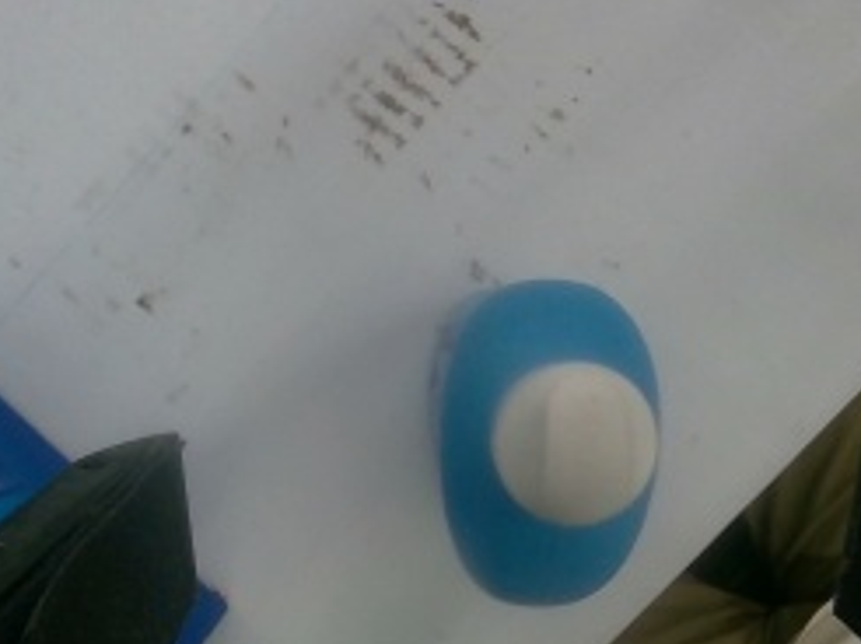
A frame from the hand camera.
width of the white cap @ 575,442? 1.3 inches
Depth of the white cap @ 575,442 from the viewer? 5.7 inches
